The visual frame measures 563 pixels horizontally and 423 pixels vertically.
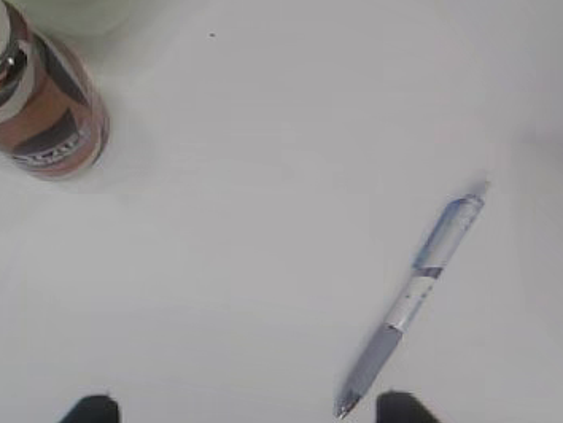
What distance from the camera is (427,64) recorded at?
17.52 inches

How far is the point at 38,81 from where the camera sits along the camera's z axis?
315 millimetres

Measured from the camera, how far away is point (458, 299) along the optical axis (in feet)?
1.402

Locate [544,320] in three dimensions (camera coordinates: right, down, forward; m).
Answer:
(0.140, 0.059, 0.428)

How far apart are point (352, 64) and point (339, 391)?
180 millimetres

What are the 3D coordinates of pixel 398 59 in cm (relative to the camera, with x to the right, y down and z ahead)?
(6.4, -8.4, 44.4)

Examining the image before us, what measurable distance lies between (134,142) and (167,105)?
28 mm

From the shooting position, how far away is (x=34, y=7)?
1.398 feet

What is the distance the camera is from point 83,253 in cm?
41.9

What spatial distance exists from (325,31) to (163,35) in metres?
0.091

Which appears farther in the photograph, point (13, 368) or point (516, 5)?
point (516, 5)

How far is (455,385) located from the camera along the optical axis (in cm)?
42.1

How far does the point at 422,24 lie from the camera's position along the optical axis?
1.470 ft

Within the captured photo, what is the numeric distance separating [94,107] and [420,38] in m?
0.186

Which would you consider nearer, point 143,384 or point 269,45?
point 143,384

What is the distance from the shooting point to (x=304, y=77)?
44.0cm

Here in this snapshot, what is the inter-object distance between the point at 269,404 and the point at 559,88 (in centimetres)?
23.5

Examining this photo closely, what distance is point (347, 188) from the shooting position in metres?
0.433

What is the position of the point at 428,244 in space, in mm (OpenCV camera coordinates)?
(79, 18, 429)

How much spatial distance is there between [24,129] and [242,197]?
5.27 inches

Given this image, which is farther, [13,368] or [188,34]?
[188,34]
